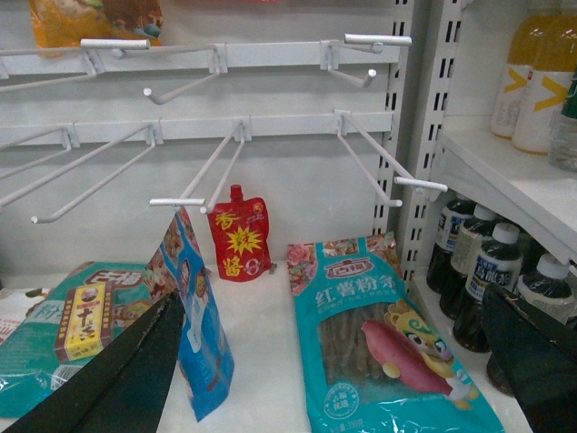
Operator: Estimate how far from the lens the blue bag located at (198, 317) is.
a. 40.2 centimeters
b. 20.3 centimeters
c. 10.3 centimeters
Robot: a
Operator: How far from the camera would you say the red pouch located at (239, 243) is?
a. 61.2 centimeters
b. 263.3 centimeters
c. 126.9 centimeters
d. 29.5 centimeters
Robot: a
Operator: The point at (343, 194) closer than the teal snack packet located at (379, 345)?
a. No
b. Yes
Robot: a
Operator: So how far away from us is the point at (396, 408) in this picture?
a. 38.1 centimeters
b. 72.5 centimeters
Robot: a
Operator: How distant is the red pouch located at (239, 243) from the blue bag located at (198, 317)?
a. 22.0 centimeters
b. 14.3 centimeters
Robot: a
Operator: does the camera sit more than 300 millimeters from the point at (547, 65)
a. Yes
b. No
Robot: a
